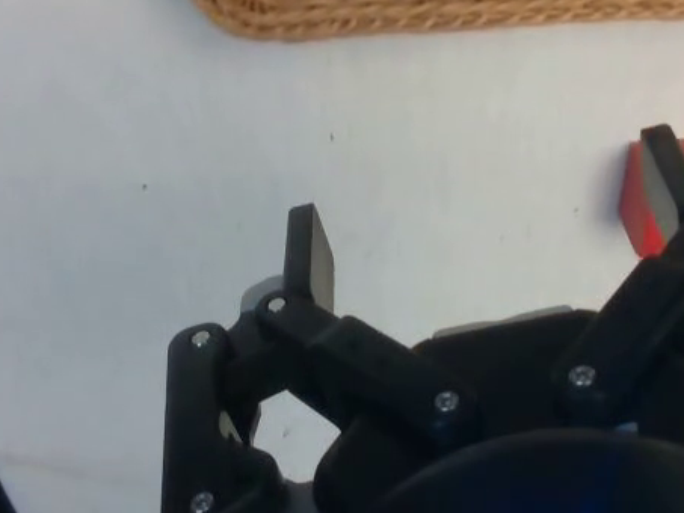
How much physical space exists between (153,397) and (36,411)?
0.274 ft

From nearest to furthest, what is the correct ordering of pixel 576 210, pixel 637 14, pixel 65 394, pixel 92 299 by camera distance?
1. pixel 637 14
2. pixel 576 210
3. pixel 92 299
4. pixel 65 394

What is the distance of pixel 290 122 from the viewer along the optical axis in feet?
1.691

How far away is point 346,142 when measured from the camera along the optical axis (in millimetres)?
523

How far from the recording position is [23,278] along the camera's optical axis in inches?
22.93

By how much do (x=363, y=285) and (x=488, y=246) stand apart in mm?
83

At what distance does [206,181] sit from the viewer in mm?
539

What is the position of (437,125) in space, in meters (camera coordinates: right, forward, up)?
(0.053, 0.516, 0.073)

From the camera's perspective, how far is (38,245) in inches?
22.33

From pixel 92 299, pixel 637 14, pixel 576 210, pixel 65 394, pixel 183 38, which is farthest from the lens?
pixel 65 394

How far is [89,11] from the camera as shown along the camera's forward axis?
47.9 centimetres

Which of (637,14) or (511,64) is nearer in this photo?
(637,14)

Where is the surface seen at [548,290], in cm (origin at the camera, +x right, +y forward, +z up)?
(13.3, 58.7, -2.2)

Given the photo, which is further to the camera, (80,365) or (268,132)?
(80,365)

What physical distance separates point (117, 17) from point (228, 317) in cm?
20.3

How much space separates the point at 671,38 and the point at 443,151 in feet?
0.435

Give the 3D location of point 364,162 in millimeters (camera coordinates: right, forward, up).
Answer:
(13, 530, 54)

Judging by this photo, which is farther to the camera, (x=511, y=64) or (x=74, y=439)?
(x=74, y=439)

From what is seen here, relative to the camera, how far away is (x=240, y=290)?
0.588 m

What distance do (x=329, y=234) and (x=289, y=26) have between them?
173 mm

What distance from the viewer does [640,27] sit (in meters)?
0.483

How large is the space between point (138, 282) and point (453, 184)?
20.7 cm

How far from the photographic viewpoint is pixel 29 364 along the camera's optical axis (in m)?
0.627
